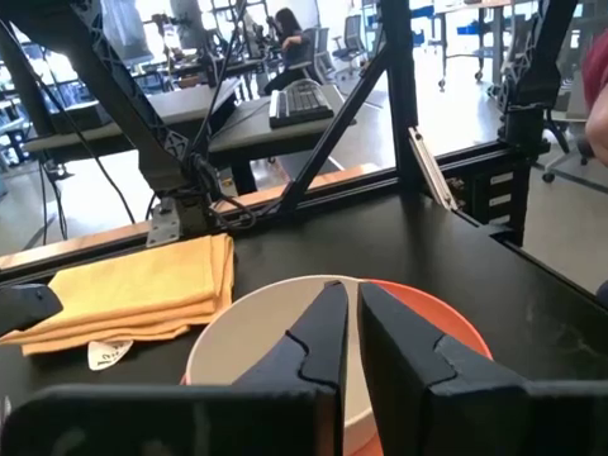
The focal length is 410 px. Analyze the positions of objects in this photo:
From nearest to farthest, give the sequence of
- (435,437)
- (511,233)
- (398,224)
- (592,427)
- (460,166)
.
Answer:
(592,427)
(435,437)
(511,233)
(398,224)
(460,166)

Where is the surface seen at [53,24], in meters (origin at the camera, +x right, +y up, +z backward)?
(-0.243, 0.198, -0.405)

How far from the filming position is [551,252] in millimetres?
1881

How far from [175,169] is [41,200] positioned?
13.151ft

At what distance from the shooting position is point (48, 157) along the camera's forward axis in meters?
0.970

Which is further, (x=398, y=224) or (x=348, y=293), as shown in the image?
(x=398, y=224)

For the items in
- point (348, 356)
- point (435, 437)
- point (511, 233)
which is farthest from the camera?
point (511, 233)

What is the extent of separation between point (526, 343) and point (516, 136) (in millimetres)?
504

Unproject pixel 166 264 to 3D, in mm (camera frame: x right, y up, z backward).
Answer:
(-186, -49, -561)

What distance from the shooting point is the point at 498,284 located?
1.388 ft

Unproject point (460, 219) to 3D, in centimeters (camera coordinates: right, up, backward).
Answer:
(21.7, 1.1, -56.1)

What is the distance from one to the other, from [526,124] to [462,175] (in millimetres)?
145

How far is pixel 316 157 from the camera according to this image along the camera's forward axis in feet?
2.120

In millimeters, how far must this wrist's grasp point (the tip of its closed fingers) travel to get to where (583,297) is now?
377

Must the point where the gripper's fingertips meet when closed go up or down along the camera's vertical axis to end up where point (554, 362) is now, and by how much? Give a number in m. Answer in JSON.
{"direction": "down", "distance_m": 0.089}

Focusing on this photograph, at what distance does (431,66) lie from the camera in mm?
4136

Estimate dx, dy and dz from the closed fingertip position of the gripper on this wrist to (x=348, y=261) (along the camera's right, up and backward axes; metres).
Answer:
(0.044, -0.022, -0.408)

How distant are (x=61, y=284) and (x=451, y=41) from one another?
170.93 inches

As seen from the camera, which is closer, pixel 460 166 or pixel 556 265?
pixel 460 166

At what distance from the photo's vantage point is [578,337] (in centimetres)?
33.9

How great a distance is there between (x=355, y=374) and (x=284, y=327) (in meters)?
0.077

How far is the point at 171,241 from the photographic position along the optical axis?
2.065 ft

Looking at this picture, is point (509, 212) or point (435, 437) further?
point (509, 212)

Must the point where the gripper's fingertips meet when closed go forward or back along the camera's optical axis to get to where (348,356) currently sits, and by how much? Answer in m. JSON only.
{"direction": "forward", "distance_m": 0.245}

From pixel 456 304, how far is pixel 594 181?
257.9cm

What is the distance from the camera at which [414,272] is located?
471mm

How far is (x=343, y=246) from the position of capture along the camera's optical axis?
55.6cm
